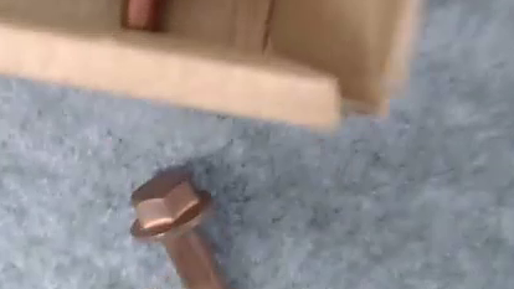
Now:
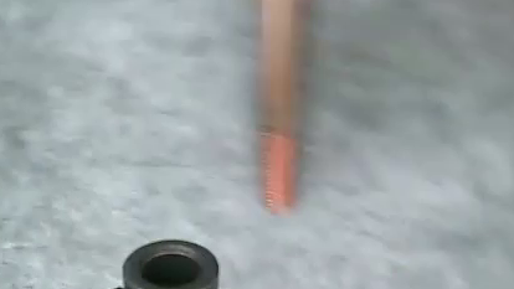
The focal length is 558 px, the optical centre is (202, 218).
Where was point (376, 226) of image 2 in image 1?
out of view
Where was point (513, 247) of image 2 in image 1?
out of view
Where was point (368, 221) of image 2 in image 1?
out of view
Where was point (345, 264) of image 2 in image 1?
out of view
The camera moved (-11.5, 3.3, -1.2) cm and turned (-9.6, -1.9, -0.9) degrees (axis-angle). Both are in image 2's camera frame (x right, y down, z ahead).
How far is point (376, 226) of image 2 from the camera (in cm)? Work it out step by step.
In image 1: out of view, so can't triangulate
Estimated depth: about 18.4 cm
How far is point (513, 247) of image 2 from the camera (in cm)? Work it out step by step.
In image 1: out of view, so can't triangulate
Estimated depth: about 18.7 cm
